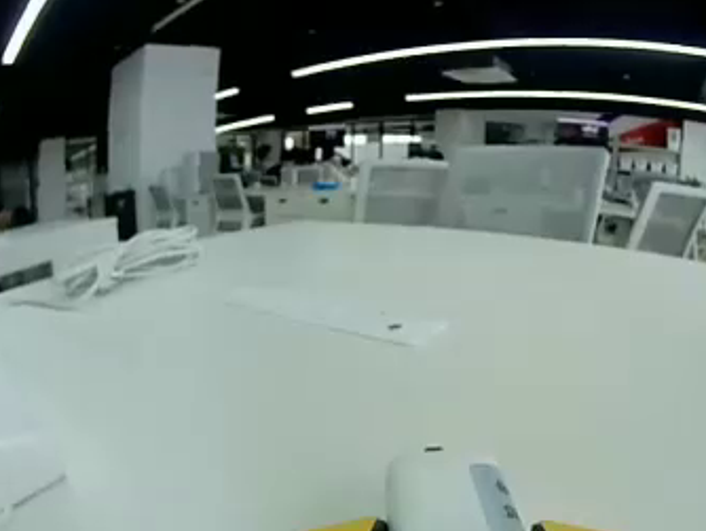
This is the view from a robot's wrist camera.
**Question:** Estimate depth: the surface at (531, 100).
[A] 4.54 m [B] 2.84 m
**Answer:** [A]

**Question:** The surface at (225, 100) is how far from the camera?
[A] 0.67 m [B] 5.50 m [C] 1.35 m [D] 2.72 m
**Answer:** [B]

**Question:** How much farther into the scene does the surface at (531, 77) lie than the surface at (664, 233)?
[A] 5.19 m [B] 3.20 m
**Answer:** [B]

